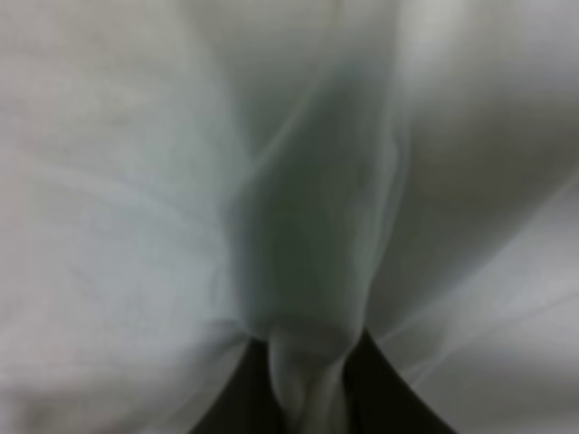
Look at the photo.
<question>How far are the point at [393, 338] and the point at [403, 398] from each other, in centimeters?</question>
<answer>It comes to 7.3 centimeters.</answer>
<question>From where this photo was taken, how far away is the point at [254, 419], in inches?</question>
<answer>That's 3.4 inches.</answer>
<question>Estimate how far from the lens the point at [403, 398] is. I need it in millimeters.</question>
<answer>Somewhere near 86 millimeters.</answer>
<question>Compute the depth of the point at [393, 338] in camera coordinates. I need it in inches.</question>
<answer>I'd say 6.2 inches.</answer>
